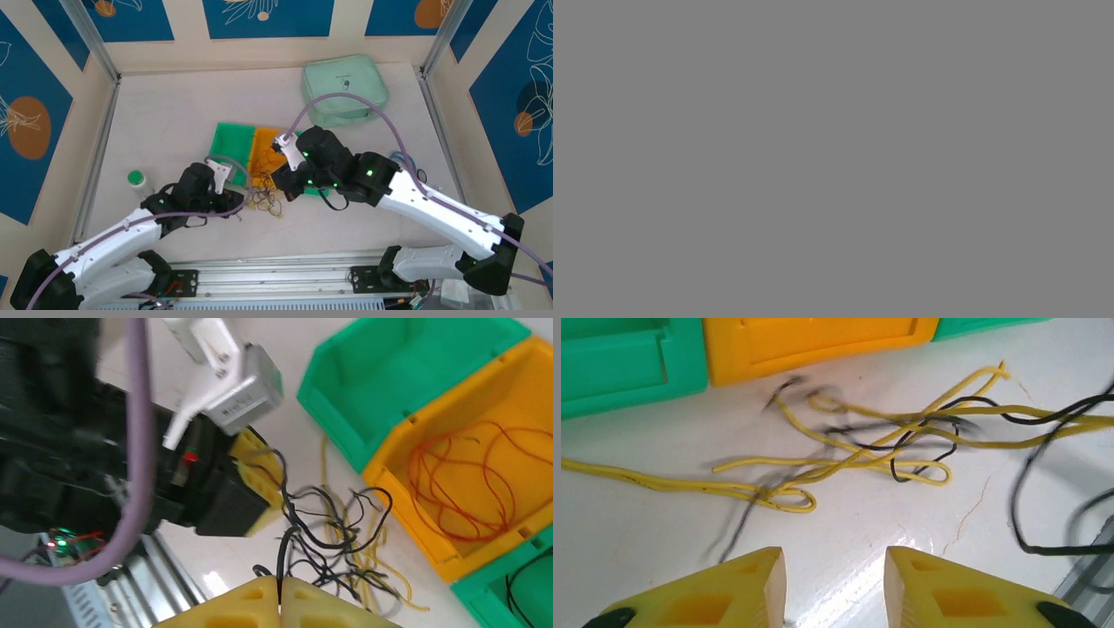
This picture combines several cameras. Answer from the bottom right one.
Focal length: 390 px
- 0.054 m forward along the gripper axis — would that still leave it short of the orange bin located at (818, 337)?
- Yes
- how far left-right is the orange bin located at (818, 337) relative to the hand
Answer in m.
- 0.007 m left
